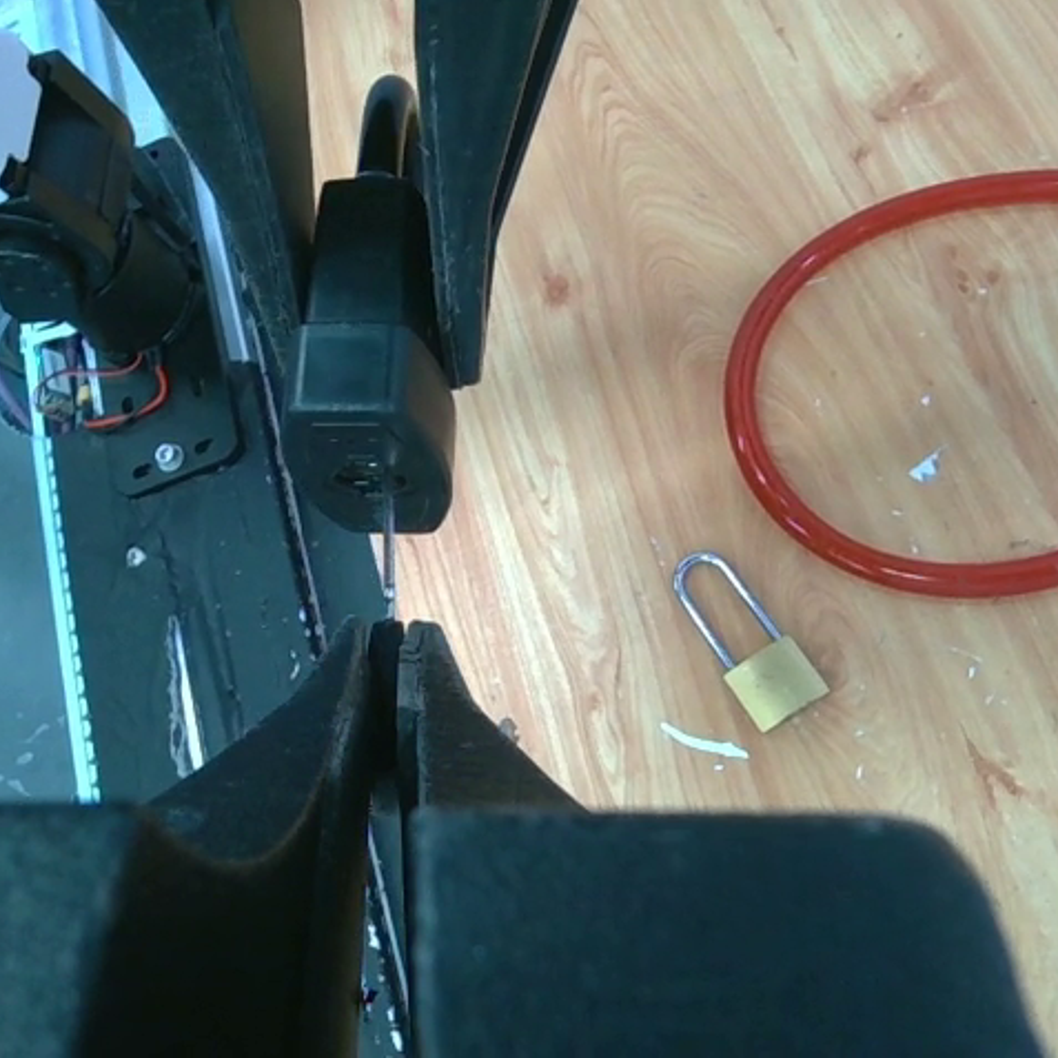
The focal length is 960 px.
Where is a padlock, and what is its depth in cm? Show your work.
Position in the image: (772, 682)
Endpoints: (685, 558), (796, 711)
Apparent span = √((796 − 685)² + (711 − 558)²) = 189 px
Physical span ≈ 7.3 cm
Distance from the camera = focal length × physical span / apparent span = 960 × 7.3 / 189 = 37.1 cm
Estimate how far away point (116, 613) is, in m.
0.461
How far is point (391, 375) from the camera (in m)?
0.150
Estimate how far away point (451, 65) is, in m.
0.131
